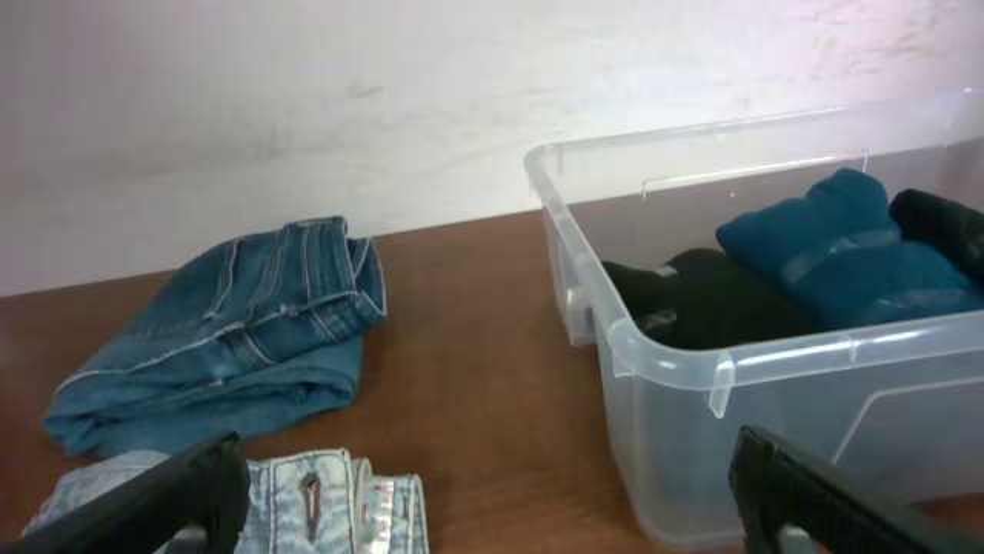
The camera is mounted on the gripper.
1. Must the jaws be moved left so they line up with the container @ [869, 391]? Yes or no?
no
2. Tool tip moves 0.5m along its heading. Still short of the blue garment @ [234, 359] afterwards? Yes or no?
no
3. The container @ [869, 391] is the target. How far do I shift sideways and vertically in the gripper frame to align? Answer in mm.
144mm right; 49mm down
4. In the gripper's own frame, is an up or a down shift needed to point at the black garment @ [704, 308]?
down
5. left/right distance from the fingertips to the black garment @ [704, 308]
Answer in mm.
132mm right
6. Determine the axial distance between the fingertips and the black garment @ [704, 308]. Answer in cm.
about 19.9cm
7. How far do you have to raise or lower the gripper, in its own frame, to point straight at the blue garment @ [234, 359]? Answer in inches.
5.1in down
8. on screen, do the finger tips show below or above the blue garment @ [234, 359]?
below
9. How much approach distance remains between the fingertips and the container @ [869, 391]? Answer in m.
about 0.079m
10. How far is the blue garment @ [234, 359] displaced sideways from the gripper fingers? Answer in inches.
7.0in left
